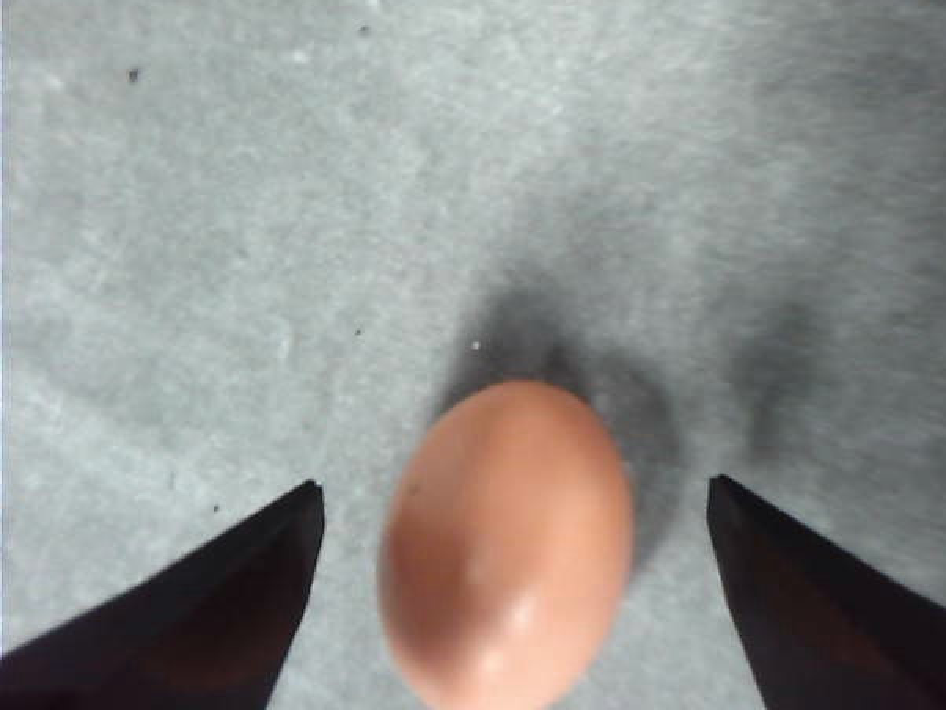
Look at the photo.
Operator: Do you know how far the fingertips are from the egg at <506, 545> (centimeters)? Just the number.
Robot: 1.4
